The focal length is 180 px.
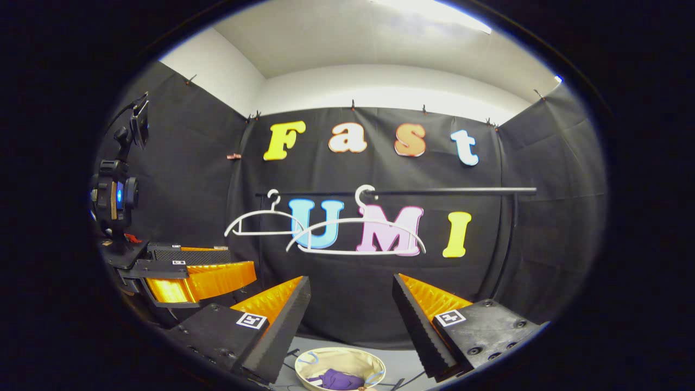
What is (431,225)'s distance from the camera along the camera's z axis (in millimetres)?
833

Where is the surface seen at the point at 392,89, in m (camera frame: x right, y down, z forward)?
(0.409, -1.154, 1.249)

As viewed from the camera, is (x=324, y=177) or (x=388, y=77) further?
(x=388, y=77)

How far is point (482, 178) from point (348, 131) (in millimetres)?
929

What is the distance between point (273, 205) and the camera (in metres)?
0.95

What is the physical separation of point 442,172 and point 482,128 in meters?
0.64

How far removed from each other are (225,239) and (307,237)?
1.828 feet

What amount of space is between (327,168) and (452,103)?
1.38m

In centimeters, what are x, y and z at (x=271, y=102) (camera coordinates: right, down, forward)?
(-80.1, -113.7, 139.4)

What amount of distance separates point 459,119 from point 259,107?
1864 mm

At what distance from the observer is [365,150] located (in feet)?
3.11

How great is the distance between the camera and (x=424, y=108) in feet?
3.21

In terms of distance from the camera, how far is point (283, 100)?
4.537 feet

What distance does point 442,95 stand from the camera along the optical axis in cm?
117.9

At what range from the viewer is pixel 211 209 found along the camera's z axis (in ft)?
2.63

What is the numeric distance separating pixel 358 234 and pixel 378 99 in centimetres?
127.4

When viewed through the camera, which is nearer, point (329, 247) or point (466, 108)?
point (329, 247)

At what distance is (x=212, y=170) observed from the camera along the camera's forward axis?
0.82 metres

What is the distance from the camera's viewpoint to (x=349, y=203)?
90.6cm

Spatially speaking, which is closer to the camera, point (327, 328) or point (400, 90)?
point (327, 328)

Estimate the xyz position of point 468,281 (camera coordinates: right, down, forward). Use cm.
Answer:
(74.3, 57.4, 75.5)
